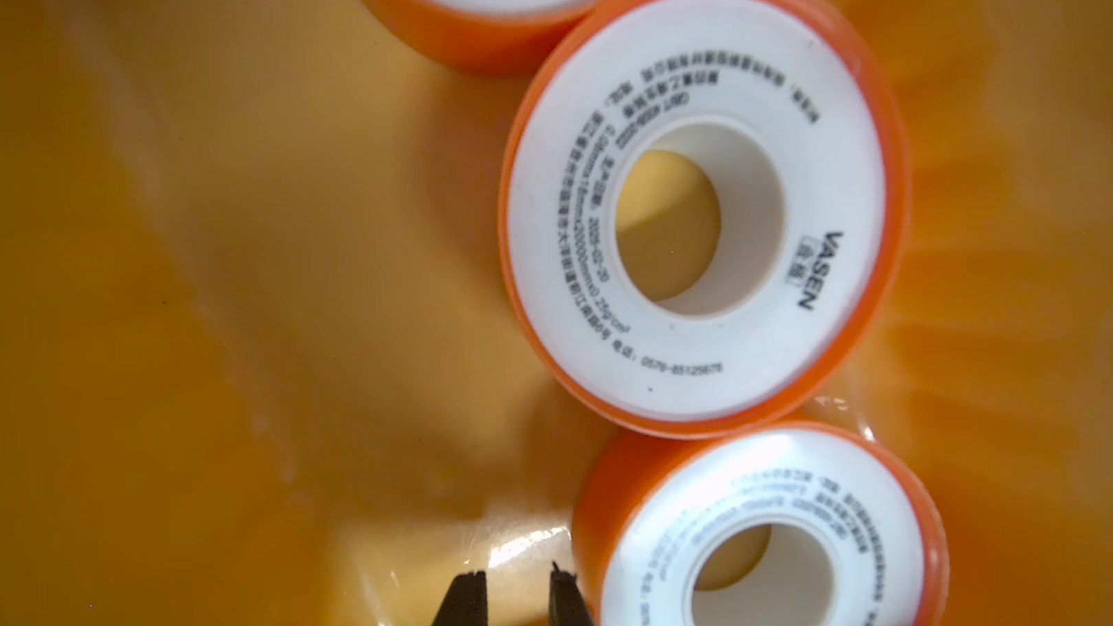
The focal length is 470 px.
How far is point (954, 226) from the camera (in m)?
0.09
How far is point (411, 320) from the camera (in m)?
0.10
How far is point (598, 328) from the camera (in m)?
0.08
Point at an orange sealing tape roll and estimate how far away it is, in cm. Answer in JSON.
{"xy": [716, 68], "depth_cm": 7.5}
